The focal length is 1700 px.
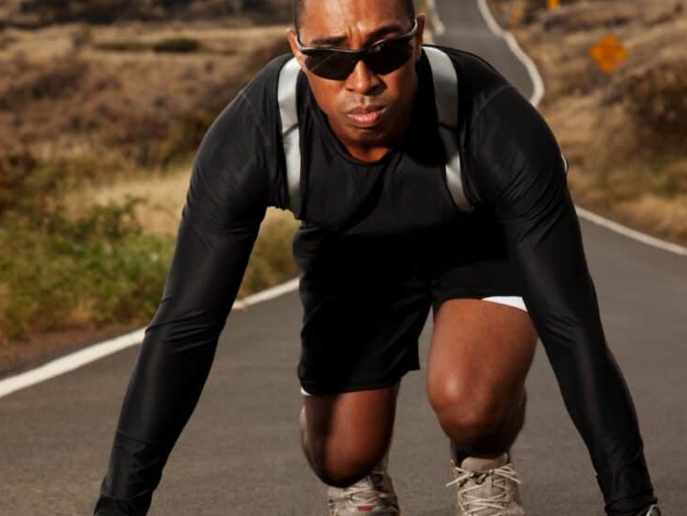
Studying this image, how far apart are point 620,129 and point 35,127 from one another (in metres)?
18.8

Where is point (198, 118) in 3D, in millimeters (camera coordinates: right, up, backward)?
(-2569, 2470, -30011)

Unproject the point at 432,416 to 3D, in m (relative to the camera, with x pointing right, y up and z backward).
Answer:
(0.41, -0.73, -7.83)

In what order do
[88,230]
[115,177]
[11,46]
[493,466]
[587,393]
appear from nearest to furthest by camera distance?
[587,393] → [493,466] → [88,230] → [115,177] → [11,46]

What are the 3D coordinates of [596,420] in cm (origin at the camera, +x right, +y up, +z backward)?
(56, -36, -375)

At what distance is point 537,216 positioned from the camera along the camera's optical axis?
3830 millimetres

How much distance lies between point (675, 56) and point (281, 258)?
4243 cm

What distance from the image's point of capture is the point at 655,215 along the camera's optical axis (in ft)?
86.5

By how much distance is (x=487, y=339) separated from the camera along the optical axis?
15.7ft

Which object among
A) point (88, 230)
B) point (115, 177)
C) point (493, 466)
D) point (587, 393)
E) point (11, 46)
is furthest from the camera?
point (11, 46)

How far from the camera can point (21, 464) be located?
651 cm

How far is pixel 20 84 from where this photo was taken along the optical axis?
55899mm

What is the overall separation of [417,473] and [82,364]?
3407mm

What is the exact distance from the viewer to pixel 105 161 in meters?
26.7

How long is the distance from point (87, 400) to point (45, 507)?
242 cm

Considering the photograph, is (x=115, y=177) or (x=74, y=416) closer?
(x=74, y=416)

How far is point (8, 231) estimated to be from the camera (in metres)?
13.3

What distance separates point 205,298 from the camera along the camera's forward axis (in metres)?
3.87

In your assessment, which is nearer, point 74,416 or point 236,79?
point 74,416

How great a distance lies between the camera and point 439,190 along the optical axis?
4195 millimetres

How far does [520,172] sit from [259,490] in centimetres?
251

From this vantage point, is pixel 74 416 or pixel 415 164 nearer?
pixel 415 164

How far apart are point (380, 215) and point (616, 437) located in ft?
2.92
